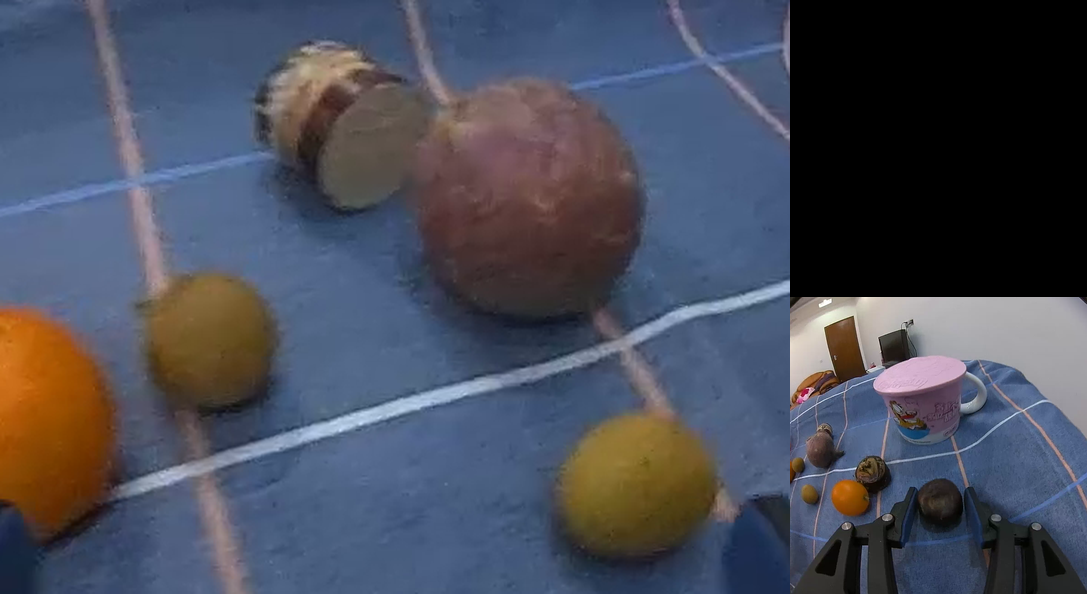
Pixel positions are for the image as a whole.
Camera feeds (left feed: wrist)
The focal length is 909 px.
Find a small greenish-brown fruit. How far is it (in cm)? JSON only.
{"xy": [638, 484], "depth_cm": 14.3}
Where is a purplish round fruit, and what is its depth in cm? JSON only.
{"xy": [531, 199], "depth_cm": 16.7}
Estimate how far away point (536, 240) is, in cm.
16.9
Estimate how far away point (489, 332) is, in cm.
19.2
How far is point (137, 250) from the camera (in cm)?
21.2
